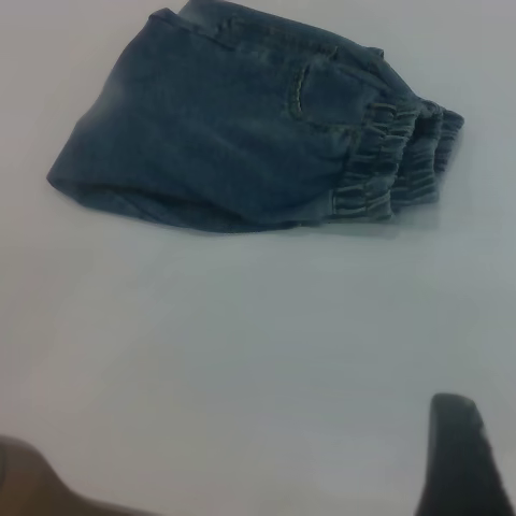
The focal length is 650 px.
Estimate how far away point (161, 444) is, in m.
0.415
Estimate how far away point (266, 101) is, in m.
0.572
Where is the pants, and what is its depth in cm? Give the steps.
Location: (238, 141)
Edge pixels: (103, 88), (438, 186)
Span in pixels = sqrt((438 - 103)^2 + (186 - 88)^2) = 349 px
Actual span: about 31.2 cm
Distance from the camera = focal length * actual span / span in pixels = 650 * 31.2 / 349 = 58.1 cm
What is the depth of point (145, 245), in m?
0.502
